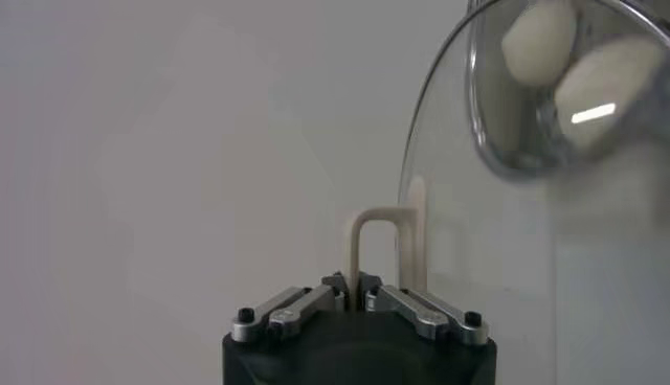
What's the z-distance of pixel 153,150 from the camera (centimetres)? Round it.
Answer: 54 cm
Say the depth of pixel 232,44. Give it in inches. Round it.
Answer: 22 in
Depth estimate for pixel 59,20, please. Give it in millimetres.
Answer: 550 mm
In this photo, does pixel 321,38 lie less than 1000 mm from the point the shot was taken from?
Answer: Yes
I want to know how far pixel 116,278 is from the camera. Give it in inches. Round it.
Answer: 20 in
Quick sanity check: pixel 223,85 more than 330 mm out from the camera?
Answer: Yes
